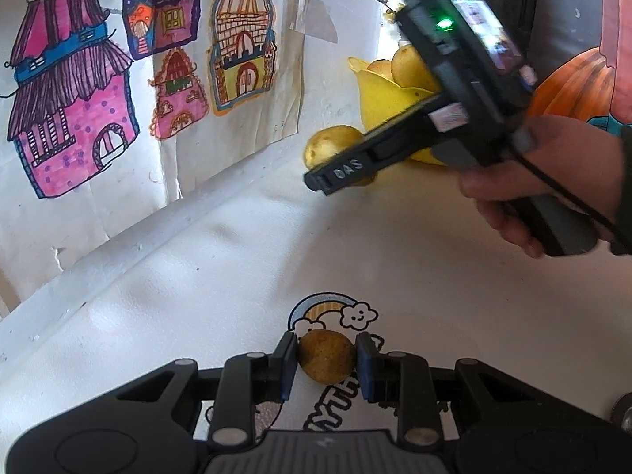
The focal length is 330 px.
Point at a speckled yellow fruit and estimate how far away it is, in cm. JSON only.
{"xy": [328, 142], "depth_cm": 26.1}
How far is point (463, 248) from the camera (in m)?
0.254
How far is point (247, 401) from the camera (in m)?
0.075
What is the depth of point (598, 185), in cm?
13.4
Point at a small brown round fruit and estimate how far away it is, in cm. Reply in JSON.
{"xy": [326, 353], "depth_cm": 14.2}
